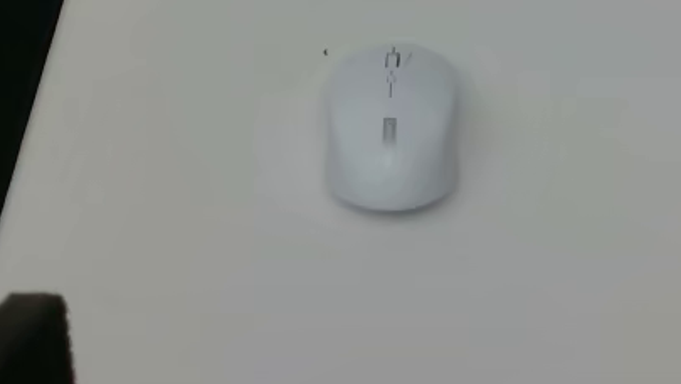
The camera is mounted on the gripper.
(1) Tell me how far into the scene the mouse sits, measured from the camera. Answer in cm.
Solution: around 47.2 centimeters
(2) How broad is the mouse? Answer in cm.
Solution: around 5.9 centimeters
